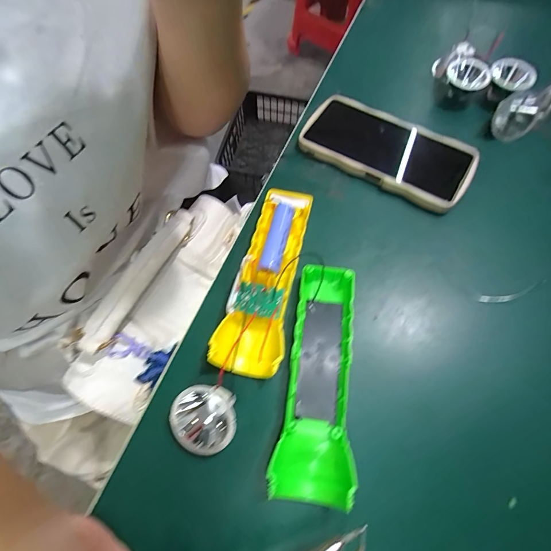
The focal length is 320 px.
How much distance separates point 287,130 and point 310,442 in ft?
4.285

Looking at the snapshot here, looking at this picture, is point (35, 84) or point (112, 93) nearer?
point (35, 84)

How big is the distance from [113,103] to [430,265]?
0.531m

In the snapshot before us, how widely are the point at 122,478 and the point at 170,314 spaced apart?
11.9cm

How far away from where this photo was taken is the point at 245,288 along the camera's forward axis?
251 mm

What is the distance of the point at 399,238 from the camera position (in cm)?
63.7

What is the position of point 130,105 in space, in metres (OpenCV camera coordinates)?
(-0.089, -0.104, 0.199)

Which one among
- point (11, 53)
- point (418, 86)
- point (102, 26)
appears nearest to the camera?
point (11, 53)

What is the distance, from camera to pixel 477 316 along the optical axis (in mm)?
501

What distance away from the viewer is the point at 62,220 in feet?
0.624

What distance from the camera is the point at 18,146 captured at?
0.162 m

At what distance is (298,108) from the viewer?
49.44 inches

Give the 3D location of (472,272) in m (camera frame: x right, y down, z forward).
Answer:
(0.296, -0.005, 0.487)

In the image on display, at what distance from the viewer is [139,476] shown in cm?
22.7

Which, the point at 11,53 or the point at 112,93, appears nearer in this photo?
the point at 11,53

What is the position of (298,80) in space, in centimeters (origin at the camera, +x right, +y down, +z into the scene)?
(10.7, -91.8, 152.5)

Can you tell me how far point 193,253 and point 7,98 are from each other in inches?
5.96

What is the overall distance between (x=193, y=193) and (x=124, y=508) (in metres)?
0.266

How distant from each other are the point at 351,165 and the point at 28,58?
0.845 feet

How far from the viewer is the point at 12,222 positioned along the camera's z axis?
169 millimetres

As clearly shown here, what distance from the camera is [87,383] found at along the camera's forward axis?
0.803 feet

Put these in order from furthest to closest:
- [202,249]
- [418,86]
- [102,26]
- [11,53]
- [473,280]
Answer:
1. [418,86]
2. [473,280]
3. [202,249]
4. [102,26]
5. [11,53]

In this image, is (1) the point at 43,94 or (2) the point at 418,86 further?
(2) the point at 418,86
